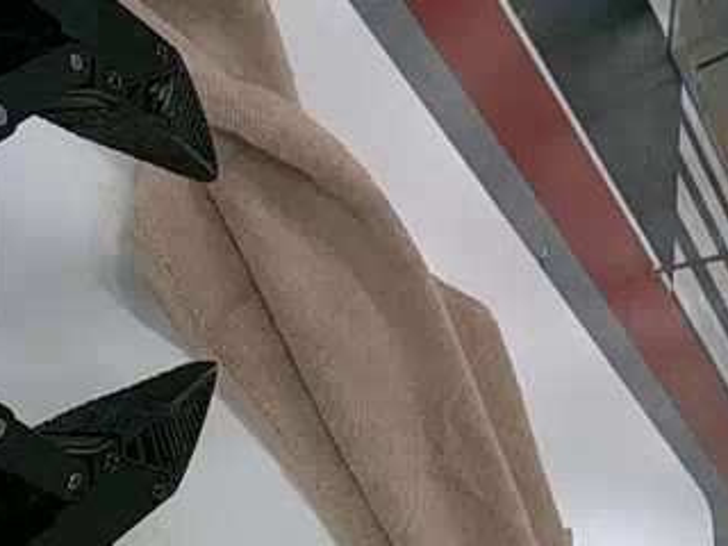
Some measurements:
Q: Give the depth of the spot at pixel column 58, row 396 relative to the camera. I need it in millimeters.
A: about 214 mm
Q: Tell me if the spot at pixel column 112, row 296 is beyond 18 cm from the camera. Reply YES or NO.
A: YES
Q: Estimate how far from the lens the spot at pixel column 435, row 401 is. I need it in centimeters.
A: about 32.9 cm
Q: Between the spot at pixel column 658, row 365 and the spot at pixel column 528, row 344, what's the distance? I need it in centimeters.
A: about 285.1 cm
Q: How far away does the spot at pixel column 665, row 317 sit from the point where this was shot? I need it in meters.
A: about 3.044 m
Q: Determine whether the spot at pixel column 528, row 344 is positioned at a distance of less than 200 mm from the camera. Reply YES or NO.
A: NO
